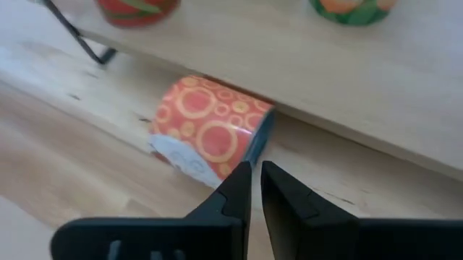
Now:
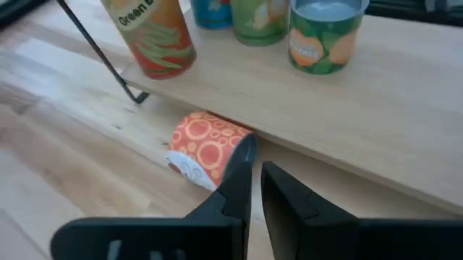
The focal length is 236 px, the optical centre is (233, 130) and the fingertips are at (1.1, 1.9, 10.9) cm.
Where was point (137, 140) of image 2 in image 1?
[104, 114]
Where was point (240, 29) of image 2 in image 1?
out of view
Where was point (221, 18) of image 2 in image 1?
out of view
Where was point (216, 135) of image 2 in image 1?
[224, 112]
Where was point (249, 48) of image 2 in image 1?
out of view
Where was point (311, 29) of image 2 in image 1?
out of view
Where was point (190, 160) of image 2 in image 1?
[186, 148]
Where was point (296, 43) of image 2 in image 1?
out of view
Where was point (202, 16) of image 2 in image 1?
out of view
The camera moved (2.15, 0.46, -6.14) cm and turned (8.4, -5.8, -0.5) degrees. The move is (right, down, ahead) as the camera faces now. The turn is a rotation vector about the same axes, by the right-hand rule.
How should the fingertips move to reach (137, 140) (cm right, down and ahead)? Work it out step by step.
Same point in image 1: (104, 114)
Lens distortion: small
Without the rotation = (104, 114) rotated by (-8.4, 5.8, 0.5) degrees = (133, 148)
Shift in y = 148 − 140 = 8 px, too small to triangulate
Estimated depth ≈ 27.6 cm
Right of the camera = (x − centre x) × depth ÷ focal length = (137 − 233) × 27.6 ÷ 236 = -11.2 cm
Down from the camera = (y − centre y) × depth ÷ focal length = (140 − 130) × 27.6 ÷ 236 = 1.2 cm
From the fingertips = (right, down, depth) − fingertips = (-11.2, 1.2, 27.6) − (1.1, 1.9, 10.9) = (-12.3, -0.7, 16.7) cm
Would closing now pinch that exact spot? no
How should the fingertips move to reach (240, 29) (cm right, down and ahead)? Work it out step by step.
Same point in image 1: out of view, so can't triangulate
Estimated depth ≈ 26.4 cm
Right of the camera ≈ 0.7 cm
Down from the camera ≈ -11.5 cm
From the fingertips = (right, down, depth) − fingertips = (0.7, -11.5, 26.4) − (1.1, 1.9, 10.9) = (-0.4, -13.4, 15.5) cm
Would closing now pinch that exact spot? no
